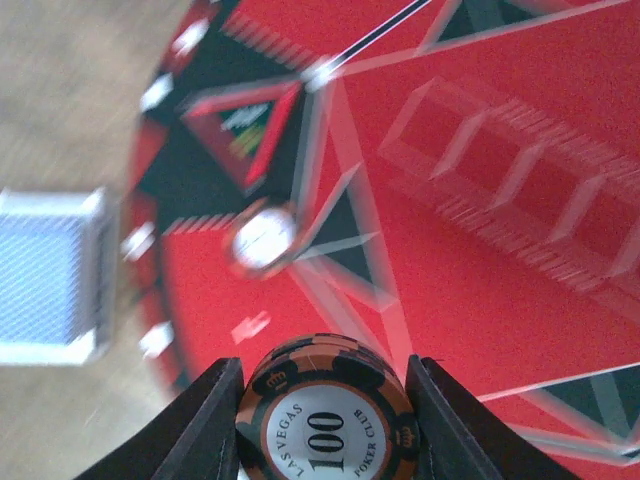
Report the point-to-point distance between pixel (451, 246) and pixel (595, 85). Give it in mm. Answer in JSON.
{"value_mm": 127}
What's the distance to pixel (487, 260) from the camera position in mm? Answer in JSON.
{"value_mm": 220}
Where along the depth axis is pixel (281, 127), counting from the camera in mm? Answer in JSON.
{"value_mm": 235}
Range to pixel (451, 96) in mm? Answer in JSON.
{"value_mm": 230}
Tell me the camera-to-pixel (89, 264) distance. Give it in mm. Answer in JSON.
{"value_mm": 207}
